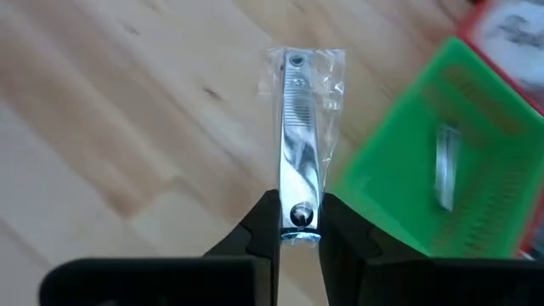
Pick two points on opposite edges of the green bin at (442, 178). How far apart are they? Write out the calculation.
Real size ≈ 11.4 cm
Edge pixels: (391, 112), (528, 219)
Apparent size = √((528 − 391)² + (219 − 112)²) = 174 px
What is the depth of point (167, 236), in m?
0.179
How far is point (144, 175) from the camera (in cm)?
18.5
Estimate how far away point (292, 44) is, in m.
0.239
